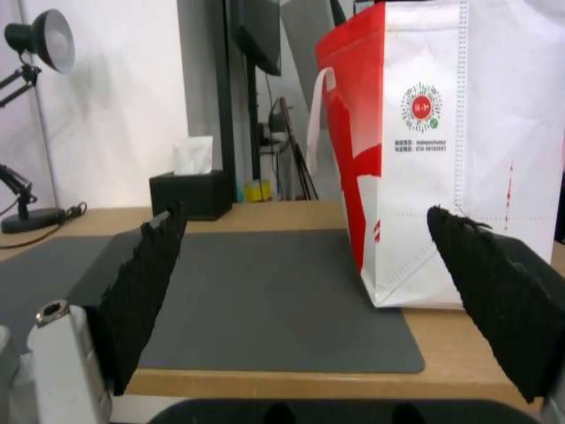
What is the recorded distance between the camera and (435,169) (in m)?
0.352

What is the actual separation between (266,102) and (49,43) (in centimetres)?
234.6

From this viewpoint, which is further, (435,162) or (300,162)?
(300,162)

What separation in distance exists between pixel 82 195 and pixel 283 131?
6.481 ft

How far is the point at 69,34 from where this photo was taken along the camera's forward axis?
2.740 feet

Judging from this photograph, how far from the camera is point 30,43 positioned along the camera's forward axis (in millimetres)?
777

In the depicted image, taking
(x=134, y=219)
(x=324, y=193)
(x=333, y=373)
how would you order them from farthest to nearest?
(x=324, y=193)
(x=134, y=219)
(x=333, y=373)

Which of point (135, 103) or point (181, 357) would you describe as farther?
point (135, 103)

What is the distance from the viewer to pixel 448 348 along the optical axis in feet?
1.091

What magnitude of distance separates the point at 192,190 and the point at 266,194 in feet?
1.525

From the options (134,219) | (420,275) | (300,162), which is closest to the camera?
(420,275)

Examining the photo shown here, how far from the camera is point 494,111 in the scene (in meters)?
0.336

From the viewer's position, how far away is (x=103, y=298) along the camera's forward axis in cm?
7.3

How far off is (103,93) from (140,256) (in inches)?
43.09

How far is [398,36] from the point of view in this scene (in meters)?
0.353

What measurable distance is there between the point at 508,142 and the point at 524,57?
7.2 centimetres

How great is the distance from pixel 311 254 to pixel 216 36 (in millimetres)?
744

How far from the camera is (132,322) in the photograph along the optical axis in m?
0.084

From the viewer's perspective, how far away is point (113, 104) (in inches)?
38.24

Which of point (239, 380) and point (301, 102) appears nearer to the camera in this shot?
point (239, 380)

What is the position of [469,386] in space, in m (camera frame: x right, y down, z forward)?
(0.193, 0.137, 0.294)

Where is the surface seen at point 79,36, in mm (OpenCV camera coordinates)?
(-681, -436, 946)

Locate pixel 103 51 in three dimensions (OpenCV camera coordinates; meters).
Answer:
(-0.603, -0.399, 0.946)
